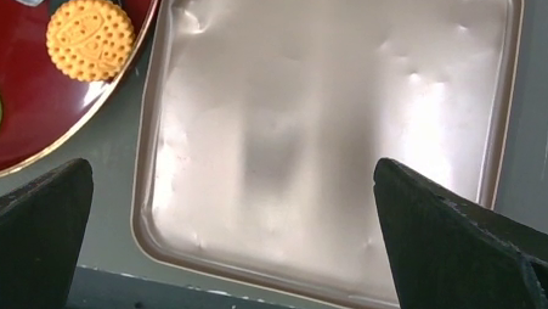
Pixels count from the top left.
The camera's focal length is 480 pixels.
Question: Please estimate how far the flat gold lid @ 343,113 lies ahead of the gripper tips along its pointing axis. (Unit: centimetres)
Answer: Approximately 8.2 centimetres.

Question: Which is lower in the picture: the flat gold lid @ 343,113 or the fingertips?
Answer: The fingertips.

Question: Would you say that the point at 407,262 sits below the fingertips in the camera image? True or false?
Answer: True.

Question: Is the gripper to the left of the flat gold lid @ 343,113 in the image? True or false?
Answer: true

